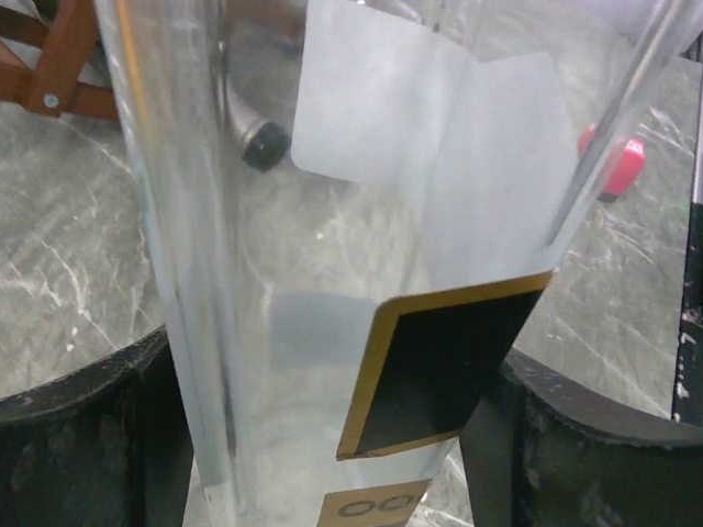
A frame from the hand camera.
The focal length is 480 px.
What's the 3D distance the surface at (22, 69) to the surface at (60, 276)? 12.6 cm
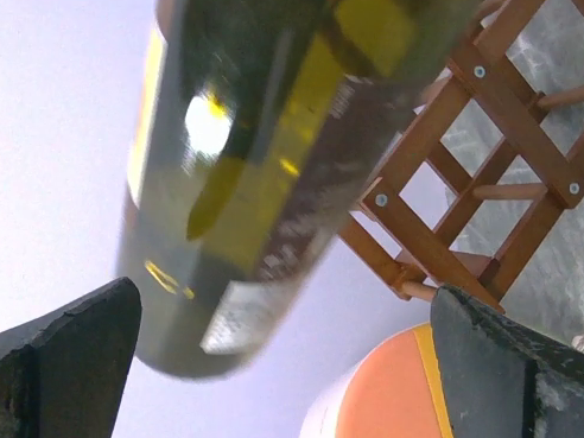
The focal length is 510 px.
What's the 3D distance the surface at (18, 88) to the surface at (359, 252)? 42.2 cm
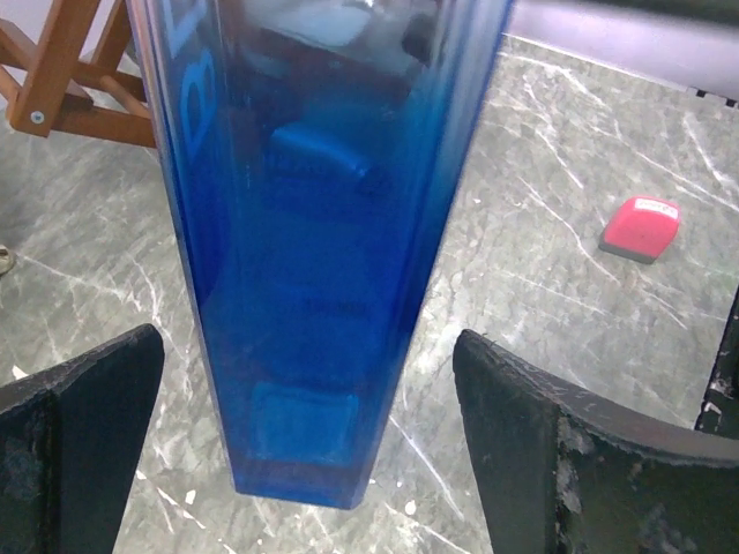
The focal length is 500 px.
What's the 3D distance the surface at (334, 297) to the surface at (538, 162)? 42.5 cm
